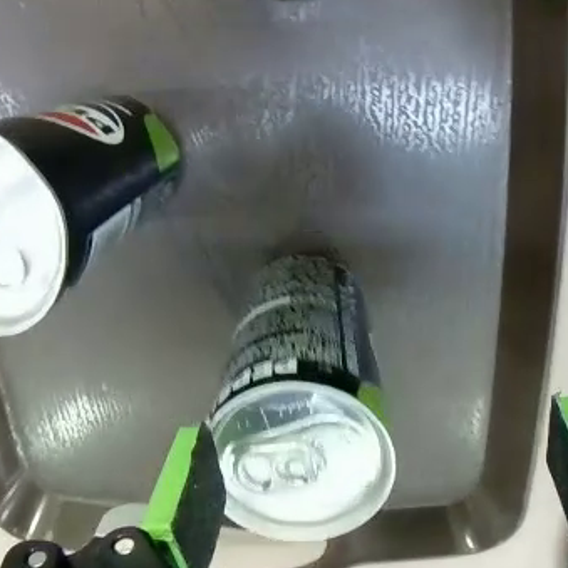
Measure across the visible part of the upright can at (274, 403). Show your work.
True span ≈ 4.5 cm
Opposite edges: (208, 416), (377, 384)
Span in pixels = √((377 − 208)² + (416 − 384)²) = 172 px
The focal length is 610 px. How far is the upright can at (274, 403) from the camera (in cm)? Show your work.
Depth = focal length × true span / span in pixels = 610 × 4.5 / 172 = 16.0 cm
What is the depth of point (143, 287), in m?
0.261
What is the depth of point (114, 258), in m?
0.257
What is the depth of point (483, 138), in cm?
25.0
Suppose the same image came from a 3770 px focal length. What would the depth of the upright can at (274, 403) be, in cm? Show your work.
Depth = focal length × true span / span in pixels = 3770 × 4.5 / 172 = 98.6 cm
